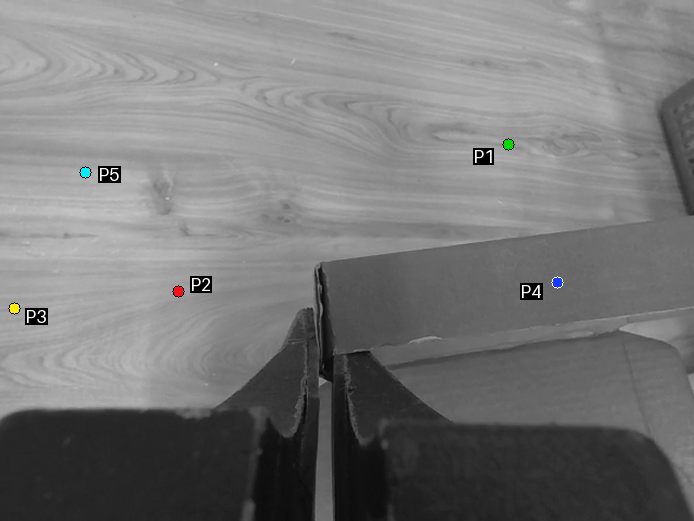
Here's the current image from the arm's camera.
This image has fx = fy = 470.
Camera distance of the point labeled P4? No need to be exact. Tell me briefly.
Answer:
11 cm or so.
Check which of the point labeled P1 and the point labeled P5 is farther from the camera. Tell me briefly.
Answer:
the point labeled P1
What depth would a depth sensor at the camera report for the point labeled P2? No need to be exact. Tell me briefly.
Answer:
Approximately 32 cm.
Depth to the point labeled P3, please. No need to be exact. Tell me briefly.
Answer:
Close to 28 cm.
